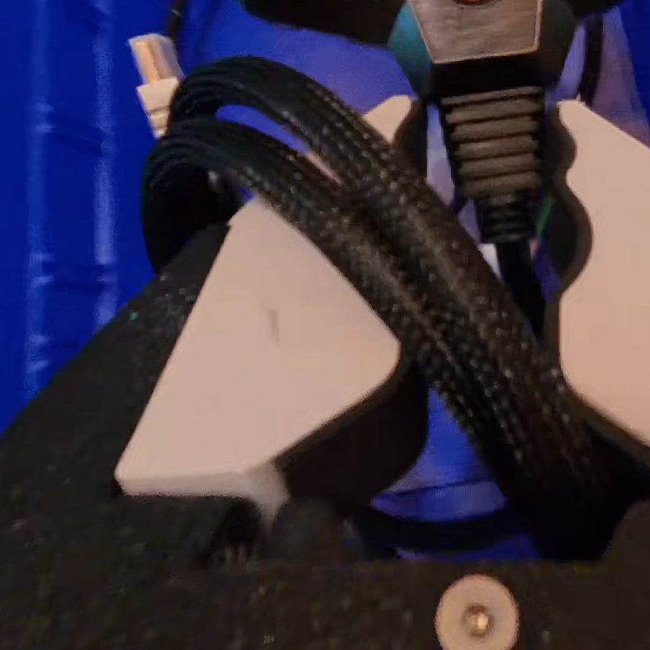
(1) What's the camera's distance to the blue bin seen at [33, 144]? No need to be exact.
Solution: The depth of the blue bin seen at [33, 144] is 9 inches.
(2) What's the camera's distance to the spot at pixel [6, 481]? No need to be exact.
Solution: The depth of the spot at pixel [6, 481] is 3 inches.
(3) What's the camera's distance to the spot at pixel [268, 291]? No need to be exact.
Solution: The depth of the spot at pixel [268, 291] is 3 inches.
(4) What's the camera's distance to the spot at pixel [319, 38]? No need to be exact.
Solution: The depth of the spot at pixel [319, 38] is 11 inches.
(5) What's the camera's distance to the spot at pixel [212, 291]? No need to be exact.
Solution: The depth of the spot at pixel [212, 291] is 4 inches.
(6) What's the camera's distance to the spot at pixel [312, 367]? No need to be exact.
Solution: The depth of the spot at pixel [312, 367] is 3 inches.
